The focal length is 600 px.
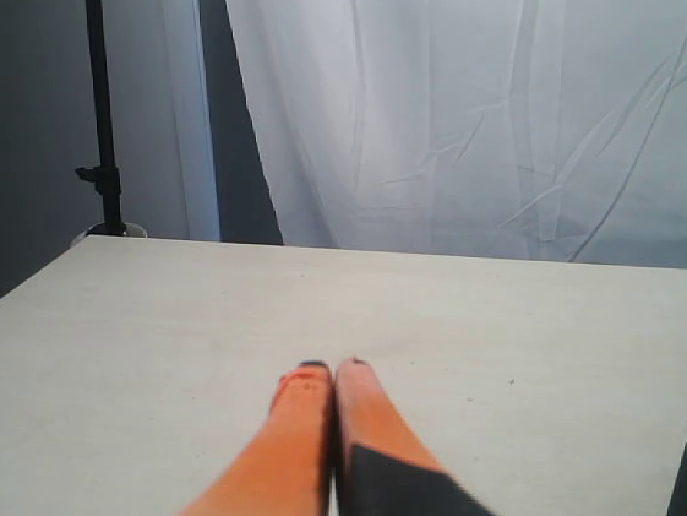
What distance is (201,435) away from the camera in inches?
17.33

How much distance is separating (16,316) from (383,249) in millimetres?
484

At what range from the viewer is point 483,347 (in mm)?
549

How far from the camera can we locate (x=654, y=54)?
0.717 meters

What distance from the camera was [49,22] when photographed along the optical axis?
981 mm

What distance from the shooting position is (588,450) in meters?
0.430

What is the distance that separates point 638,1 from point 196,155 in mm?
633

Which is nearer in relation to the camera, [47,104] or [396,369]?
[396,369]

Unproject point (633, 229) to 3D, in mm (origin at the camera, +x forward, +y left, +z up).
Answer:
(803, -378, 37)

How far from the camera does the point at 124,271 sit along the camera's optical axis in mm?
693

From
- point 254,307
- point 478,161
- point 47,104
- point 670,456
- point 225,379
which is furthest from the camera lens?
point 47,104

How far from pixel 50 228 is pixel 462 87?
82.4 cm

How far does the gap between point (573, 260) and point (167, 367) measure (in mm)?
574

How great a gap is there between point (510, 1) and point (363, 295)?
39.9 centimetres

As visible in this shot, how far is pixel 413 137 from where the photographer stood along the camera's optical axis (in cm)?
81.0

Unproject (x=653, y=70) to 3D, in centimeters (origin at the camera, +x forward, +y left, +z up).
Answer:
(72.4, -36.5, 22.2)

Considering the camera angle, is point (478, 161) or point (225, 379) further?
point (478, 161)

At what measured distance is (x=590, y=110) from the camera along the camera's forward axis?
0.756m

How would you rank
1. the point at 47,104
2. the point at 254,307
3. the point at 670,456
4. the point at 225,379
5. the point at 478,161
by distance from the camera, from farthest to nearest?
the point at 47,104
the point at 478,161
the point at 254,307
the point at 225,379
the point at 670,456

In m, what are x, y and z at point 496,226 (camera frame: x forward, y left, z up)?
(0.840, -0.211, 0.044)

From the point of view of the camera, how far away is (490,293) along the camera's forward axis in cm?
64.5

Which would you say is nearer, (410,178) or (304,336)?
(304,336)

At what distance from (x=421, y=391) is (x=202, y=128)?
0.596 meters
